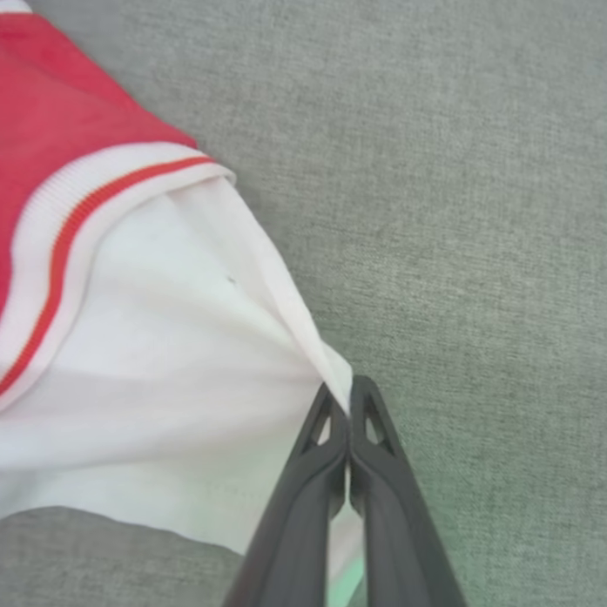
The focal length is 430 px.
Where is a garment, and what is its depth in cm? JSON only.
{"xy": [58, 351], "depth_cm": 11.1}
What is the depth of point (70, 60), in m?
0.129
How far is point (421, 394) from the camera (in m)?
0.137
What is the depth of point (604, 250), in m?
0.161
